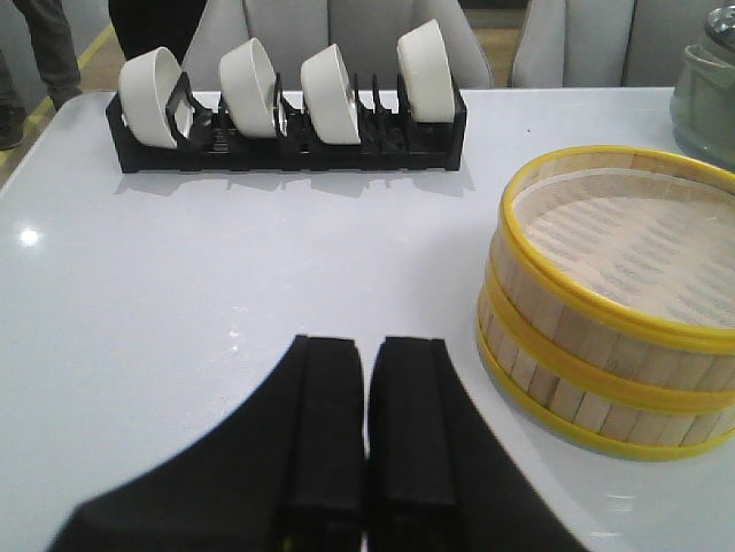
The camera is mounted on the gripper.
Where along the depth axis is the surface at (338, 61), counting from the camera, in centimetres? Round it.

The surface at (338, 61) lies at roughly 63 cm from the camera.

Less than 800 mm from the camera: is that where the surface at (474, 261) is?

Yes

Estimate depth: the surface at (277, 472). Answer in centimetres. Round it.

The estimated depth of the surface at (277, 472) from the camera is 7 cm.

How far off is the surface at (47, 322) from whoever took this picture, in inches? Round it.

The distance between the lens and the surface at (47, 322) is 19 in.

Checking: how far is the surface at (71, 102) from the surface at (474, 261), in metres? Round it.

The estimated distance from the surface at (474, 261) to the surface at (71, 102) is 0.62 m.

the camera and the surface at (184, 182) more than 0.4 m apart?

Yes

